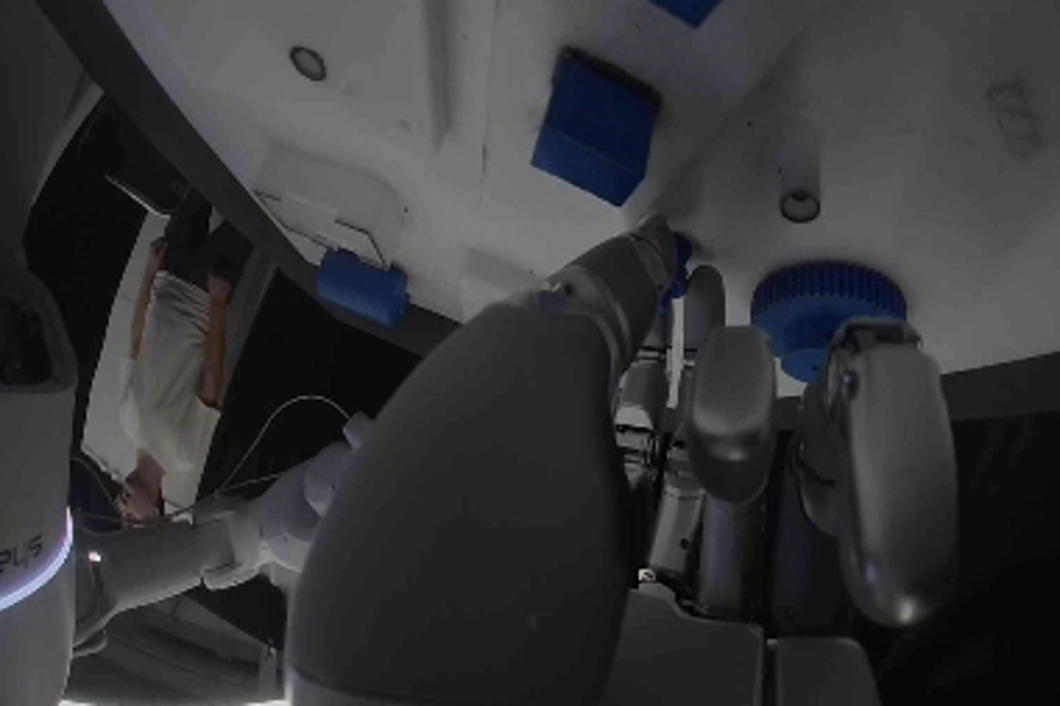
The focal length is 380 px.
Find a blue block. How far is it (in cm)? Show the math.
Position in the image: (598, 124)
Opposite edges: (550, 106), (648, 153)
Span in the image = √((648 − 550)² + (153 − 106)²) = 109 px
True span ≈ 2.0 cm
Depth = focal length × true span / span in the image = 380 × 2.0 / 109 = 7.0 cm
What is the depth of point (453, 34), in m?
0.079
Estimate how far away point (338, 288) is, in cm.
24.1
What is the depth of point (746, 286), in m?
0.138
